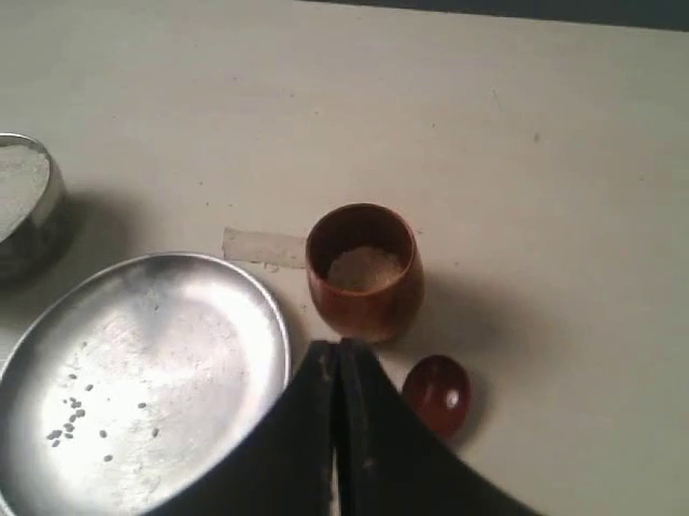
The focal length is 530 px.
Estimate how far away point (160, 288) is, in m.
0.402
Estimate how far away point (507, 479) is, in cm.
30.2
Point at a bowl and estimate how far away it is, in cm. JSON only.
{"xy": [374, 312], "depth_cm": 30.9}
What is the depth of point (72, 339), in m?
0.386
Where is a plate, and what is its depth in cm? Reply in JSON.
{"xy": [137, 382], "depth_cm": 36.3}
